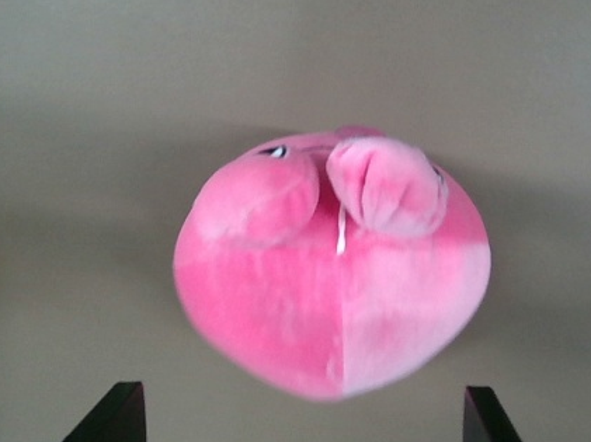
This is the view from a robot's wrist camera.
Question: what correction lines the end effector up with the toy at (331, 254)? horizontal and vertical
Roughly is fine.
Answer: Just 5 millimeters right and 24 millimeters up.

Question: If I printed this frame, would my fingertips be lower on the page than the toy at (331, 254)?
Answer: Yes.

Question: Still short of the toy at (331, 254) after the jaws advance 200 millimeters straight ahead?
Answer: no

